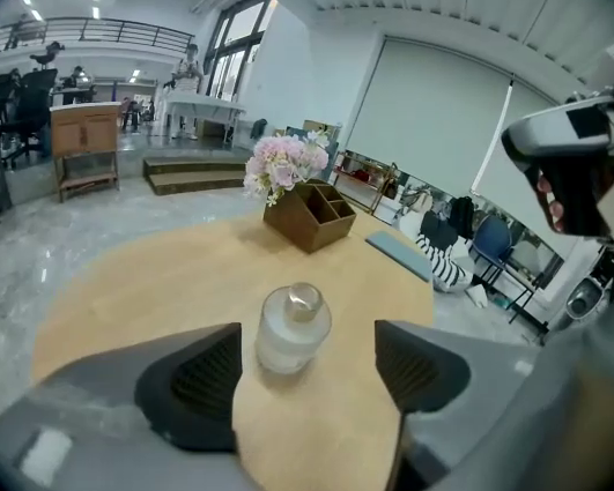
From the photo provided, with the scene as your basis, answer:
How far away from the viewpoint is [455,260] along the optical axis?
53.16 inches

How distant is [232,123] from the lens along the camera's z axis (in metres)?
2.459

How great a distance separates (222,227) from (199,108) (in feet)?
9.430

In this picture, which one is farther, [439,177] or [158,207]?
[439,177]

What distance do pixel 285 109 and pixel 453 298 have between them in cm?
313.8

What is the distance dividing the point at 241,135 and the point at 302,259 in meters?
3.117

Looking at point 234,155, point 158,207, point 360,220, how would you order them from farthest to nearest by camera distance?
point 234,155
point 158,207
point 360,220

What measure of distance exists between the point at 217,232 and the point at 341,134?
2191 mm

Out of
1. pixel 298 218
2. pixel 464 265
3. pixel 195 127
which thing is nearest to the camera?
pixel 298 218

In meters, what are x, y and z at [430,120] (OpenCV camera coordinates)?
(1.422, -1.410, 1.466)

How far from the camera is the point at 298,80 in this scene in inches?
75.64

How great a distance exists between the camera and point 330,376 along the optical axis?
17.5 centimetres

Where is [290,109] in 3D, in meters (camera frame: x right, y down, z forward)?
(-0.241, -2.009, 2.148)

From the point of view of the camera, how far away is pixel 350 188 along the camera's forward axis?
2109mm

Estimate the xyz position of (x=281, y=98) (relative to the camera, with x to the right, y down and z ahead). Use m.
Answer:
(-0.395, -2.252, 2.162)

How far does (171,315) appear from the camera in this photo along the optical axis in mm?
170

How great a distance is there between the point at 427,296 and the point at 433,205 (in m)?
1.802

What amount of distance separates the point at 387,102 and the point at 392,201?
125.7 centimetres

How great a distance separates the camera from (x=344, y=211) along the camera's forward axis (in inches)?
18.35

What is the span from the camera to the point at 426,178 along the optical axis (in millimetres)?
1737

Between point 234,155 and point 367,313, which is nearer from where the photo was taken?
point 367,313

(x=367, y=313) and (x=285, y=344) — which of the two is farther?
(x=367, y=313)

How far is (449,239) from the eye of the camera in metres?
1.483
